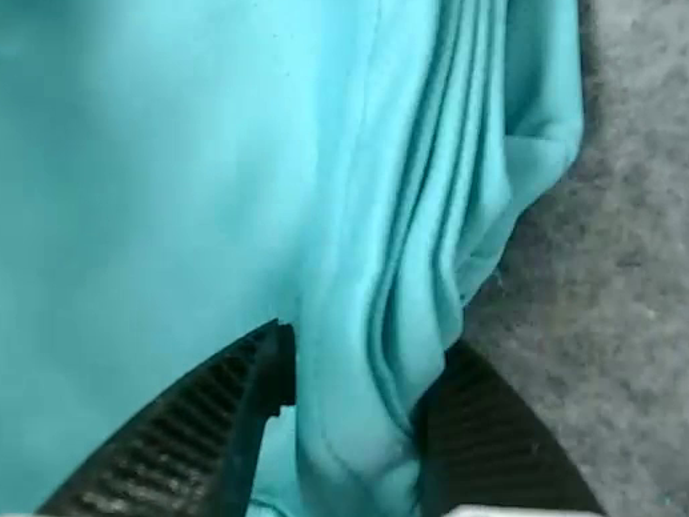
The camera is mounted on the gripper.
> Compute the depth of the point at x=99, y=292 in camera coordinates. (in centimetres)
~14.6 centimeters
> From this vantage point, how far off is the point at x=433, y=180, in centimetres?
~10.6 centimeters
> In this picture, how far from the camera is the point at x=236, y=7, in centimetres?
~13.0 centimeters
